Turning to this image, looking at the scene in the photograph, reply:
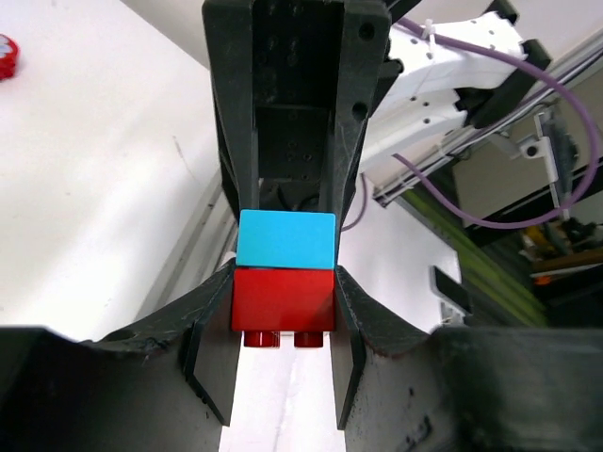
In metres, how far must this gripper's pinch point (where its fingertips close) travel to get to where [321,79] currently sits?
0.098

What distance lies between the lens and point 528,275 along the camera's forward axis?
4.303m

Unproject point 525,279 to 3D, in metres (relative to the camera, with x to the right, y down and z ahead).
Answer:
(2.540, 0.566, 4.162)

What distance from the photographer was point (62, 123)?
1.527ft

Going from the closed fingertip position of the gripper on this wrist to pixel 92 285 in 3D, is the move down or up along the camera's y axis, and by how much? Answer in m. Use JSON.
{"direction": "down", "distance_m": 0.045}

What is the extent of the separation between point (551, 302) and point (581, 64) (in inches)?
167.43

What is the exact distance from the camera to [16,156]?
411mm

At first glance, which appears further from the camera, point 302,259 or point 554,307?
point 554,307

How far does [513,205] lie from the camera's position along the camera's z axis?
3513 millimetres

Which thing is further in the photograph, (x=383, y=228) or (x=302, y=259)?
(x=383, y=228)

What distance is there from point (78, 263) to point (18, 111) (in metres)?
0.205

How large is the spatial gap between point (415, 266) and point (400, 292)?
11.6 centimetres

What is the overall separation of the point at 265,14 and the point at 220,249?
16.17 inches

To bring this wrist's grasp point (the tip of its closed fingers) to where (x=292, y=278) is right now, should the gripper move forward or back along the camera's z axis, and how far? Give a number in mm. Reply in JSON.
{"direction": "back", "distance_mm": 31}

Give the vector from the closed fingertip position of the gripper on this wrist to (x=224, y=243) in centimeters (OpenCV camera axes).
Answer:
(-10.8, 0.4, 40.3)

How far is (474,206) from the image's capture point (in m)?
3.829

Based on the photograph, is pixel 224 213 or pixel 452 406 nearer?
pixel 452 406

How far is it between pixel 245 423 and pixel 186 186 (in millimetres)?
328

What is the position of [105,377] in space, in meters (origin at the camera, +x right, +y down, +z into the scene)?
(-0.025, 0.019, 0.047)

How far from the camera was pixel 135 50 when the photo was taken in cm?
61.1

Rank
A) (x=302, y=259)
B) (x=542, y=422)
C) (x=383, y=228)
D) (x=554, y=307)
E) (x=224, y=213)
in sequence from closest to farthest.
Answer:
(x=542, y=422) < (x=302, y=259) < (x=224, y=213) < (x=383, y=228) < (x=554, y=307)

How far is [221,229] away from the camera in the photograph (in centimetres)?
56.2

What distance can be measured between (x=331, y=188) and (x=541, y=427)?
0.151m

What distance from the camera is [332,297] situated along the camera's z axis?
0.116 meters

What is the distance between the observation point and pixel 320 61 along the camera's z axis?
0.581 ft

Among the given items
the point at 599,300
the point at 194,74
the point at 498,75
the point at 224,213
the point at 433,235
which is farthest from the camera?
the point at 599,300

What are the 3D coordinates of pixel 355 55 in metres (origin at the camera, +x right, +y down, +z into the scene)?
(0.025, -0.080, 0.168)
